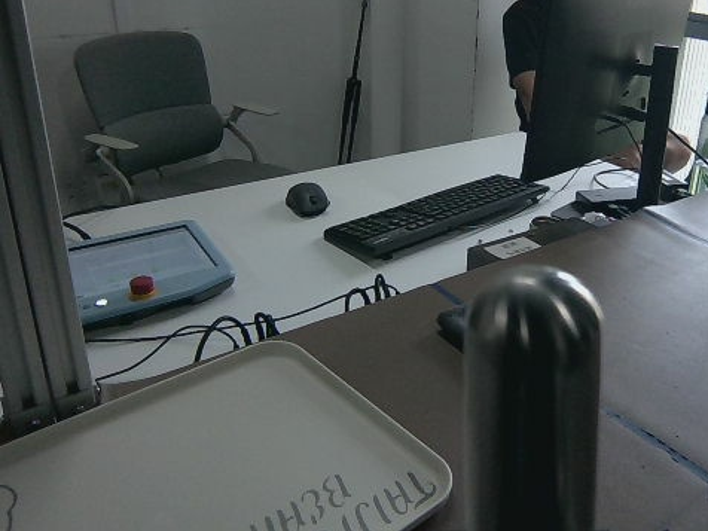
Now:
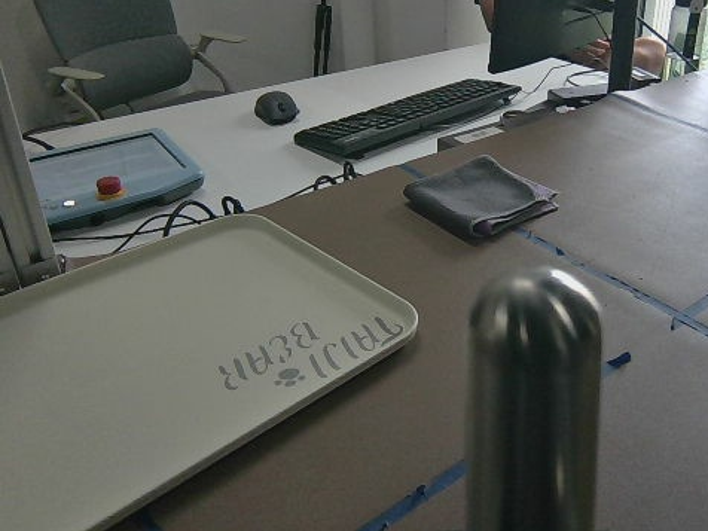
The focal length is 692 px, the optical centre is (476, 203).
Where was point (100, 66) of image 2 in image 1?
[134, 134]
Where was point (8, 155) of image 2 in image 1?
[57, 290]
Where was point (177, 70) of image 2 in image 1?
[209, 138]
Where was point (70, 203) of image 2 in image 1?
[102, 302]
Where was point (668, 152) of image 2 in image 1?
[701, 281]
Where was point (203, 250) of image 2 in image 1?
[236, 380]
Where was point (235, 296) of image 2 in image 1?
[268, 438]
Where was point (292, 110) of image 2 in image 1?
[323, 203]
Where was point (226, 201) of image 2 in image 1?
[259, 318]
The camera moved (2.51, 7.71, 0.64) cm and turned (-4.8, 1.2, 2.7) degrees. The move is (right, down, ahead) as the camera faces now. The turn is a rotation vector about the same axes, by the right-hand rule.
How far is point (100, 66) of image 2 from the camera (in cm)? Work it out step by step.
Same point in image 1: (134, 134)
Lens distortion: small
With the camera's turn undone = (134, 134) rotated by (4.8, -1.2, -2.7) degrees = (108, 91)
Disparity in y = 91 − 66 = 25 px
Pixels from centre = 91 − 203 = -112 px
Depth = (focal length × move down − pixels from centre × move ahead) / disparity = (692 × 7.71 − (-112) × 0.64) / 25 = (5335.32 − (-71.68)) / 25 = 5407 / 25 = 216.3 cm
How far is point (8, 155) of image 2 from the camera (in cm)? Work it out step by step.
Same point in image 1: (57, 290)
Lens distortion: small
With the camera's turn undone = (57, 290) rotated by (4.8, -1.2, -2.7) degrees = (44, 252)
Disparity in y = 252 − 155 = 97 px
Pixels from centre = 252 − 203 = 49 px
Depth = (focal length × move down − pixels from centre × move ahead) / disparity = (692 × 7.71 − 49 × 0.64) / 97 = (5335.32 − 31.36) / 97 = 5303.96 / 97 = 54.7 cm
